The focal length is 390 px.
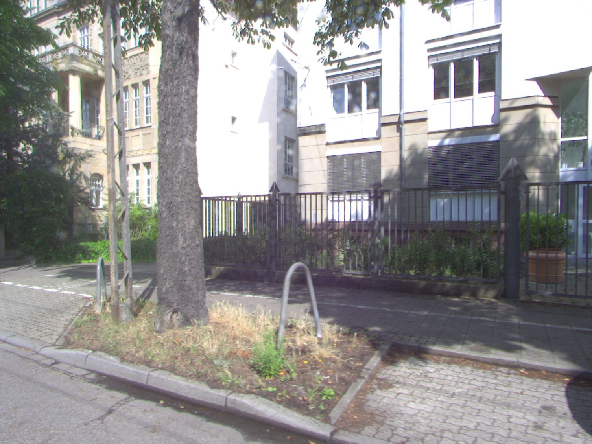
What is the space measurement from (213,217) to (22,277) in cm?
558

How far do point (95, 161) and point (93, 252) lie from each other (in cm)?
780

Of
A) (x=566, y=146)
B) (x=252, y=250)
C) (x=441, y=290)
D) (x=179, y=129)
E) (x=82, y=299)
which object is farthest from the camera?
(x=566, y=146)

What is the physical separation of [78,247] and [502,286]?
14.1 meters

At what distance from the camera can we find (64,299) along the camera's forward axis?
780 centimetres

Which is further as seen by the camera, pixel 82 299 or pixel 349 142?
pixel 349 142

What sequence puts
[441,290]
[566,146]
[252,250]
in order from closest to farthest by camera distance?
[441,290], [252,250], [566,146]

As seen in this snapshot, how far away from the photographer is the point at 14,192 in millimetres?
13511

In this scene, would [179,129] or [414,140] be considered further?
[414,140]

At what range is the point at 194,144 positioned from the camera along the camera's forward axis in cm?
505

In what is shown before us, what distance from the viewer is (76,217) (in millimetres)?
19572

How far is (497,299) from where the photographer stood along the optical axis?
678cm

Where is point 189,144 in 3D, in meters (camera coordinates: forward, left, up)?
(4.97, 1.38, 0.95)

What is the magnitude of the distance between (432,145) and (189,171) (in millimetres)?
10199

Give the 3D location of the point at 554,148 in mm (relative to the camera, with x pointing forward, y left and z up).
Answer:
(11709, -7783, 2149)

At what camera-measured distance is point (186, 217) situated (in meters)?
4.89

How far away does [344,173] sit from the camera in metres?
14.6

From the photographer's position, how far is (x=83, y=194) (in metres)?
19.9

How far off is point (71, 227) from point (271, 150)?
37.4ft

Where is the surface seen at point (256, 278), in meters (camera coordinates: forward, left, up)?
(9.23, 0.95, -1.30)

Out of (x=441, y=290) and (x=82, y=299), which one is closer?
(x=441, y=290)

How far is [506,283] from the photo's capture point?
6.82 meters

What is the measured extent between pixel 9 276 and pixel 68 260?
3.33 m
